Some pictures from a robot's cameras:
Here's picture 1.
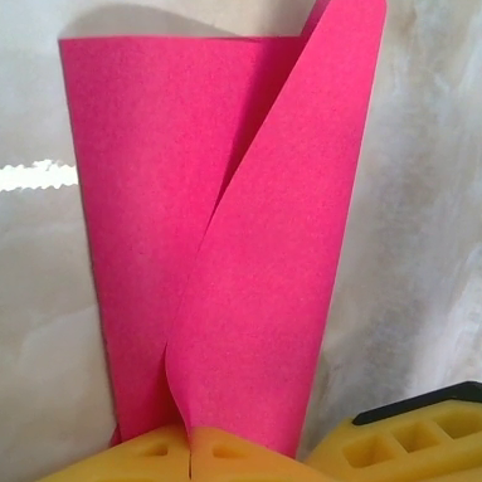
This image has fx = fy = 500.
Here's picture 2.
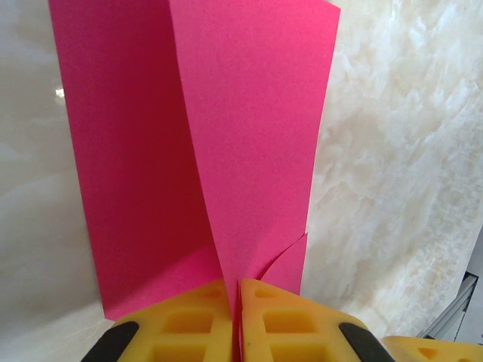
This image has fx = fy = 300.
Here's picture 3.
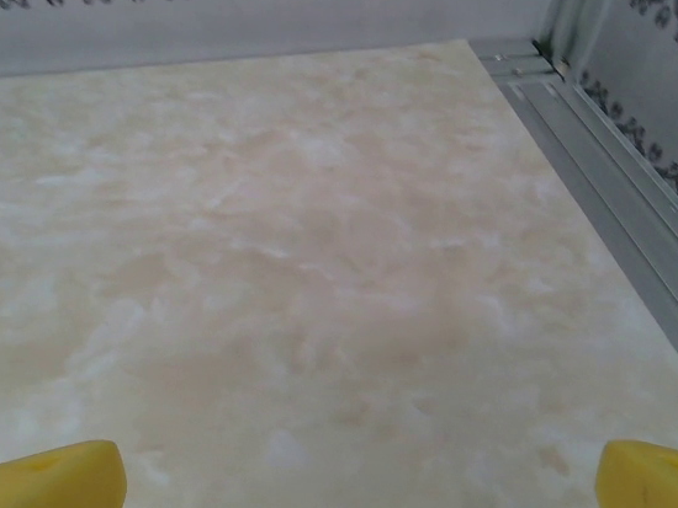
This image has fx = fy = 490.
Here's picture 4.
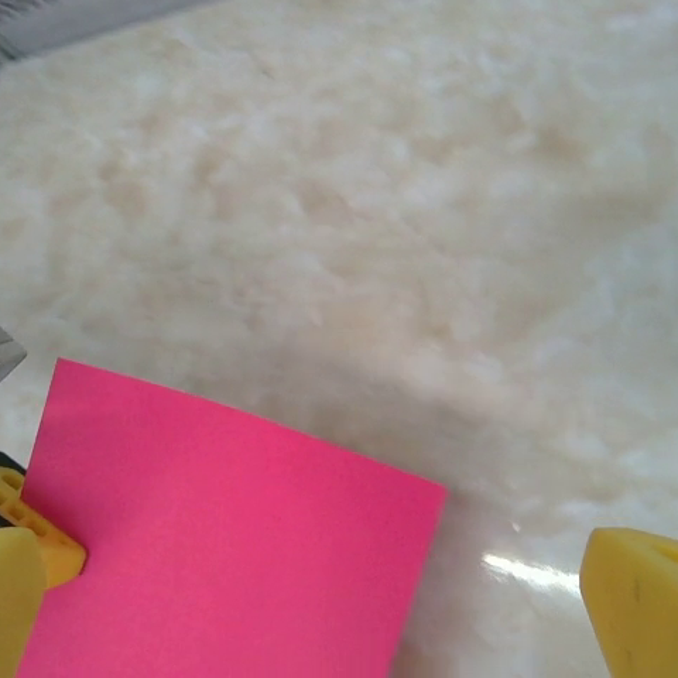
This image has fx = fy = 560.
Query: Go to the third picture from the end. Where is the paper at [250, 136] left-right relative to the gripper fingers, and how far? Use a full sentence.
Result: To be in line with the paper at [250, 136], the fingertips should slide 0.4 cm right.
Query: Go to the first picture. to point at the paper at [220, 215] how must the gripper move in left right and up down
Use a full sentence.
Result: To face the paper at [220, 215] head-on, the hand should translate 0.5 cm right and 4.2 cm up.
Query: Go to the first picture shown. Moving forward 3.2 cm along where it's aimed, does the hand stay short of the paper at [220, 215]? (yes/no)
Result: no
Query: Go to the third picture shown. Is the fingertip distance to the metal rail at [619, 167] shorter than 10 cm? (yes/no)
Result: no
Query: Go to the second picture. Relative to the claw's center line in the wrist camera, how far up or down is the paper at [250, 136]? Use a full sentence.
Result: In the gripper's frame, the paper at [250, 136] sits relative to its pointing line, up or down, at 4.0 cm up.
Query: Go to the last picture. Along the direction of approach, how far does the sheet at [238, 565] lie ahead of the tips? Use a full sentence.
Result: The axial distance from the jaws to the sheet at [238, 565] is 10.9 cm.
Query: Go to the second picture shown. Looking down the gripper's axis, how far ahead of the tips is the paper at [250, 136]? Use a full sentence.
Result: Along where the gripper points, the separation between its tips and the paper at [250, 136] is 3.4 cm.
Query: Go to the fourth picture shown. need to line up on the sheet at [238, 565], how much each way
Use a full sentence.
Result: Aligning the claw with the sheet at [238, 565] in the gripper's frame takes 3.1 cm left and 12.2 cm down.
